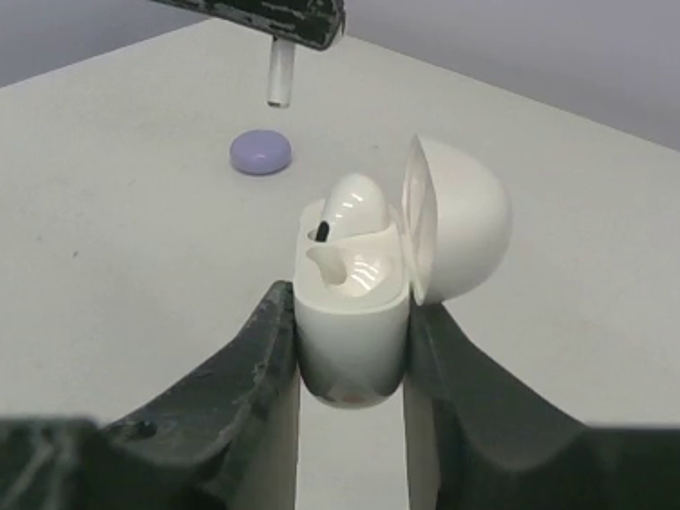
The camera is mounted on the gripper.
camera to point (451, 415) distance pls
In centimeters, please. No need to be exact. 8cm
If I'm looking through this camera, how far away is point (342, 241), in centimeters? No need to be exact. 13cm
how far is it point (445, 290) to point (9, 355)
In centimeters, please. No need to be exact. 37cm
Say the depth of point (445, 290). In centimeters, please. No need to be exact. 12cm
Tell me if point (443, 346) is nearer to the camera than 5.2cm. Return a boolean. false
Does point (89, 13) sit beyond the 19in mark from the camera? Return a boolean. true
